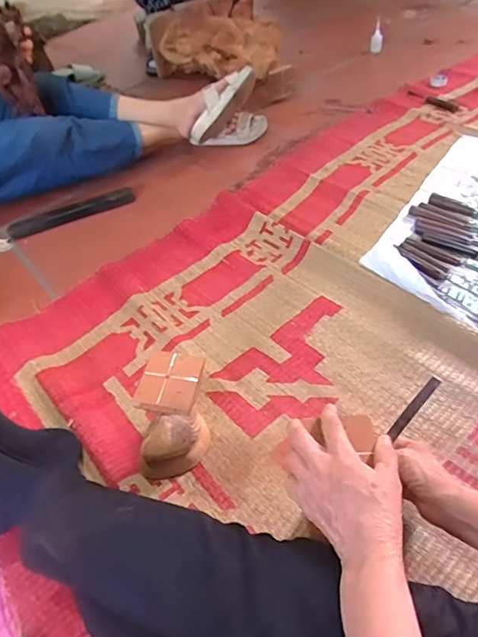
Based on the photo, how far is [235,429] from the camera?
0.699 meters

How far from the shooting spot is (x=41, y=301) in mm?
914

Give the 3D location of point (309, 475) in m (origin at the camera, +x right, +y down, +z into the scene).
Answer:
(0.066, 0.147, 0.453)

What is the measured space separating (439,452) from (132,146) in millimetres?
933

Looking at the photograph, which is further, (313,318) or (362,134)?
(362,134)

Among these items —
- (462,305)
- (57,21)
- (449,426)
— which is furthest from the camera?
(57,21)

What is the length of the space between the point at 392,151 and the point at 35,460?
1011mm

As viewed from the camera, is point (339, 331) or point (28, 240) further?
point (28, 240)

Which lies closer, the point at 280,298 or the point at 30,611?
the point at 30,611

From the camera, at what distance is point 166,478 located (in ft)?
2.152

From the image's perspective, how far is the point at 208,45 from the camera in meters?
1.424

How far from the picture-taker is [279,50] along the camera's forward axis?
1.463 metres

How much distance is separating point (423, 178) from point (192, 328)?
645 mm

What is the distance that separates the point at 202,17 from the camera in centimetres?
139.4

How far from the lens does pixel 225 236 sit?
996 millimetres

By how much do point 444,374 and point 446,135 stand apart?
2.366 ft

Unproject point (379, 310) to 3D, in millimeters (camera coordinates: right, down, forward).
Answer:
(244, -16, 812)

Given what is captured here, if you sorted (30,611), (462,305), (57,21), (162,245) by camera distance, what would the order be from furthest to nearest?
(57,21), (162,245), (462,305), (30,611)

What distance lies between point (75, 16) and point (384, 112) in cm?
161.0

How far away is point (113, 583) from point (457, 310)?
0.629m

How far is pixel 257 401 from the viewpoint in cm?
72.1

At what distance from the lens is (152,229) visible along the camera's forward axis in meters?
1.099

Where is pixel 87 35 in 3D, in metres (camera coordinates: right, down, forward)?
(-0.627, -1.168, 1.827)
